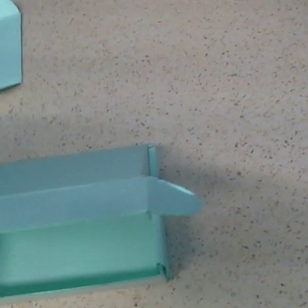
The box at pixel [54, 202] lies to the gripper's left.
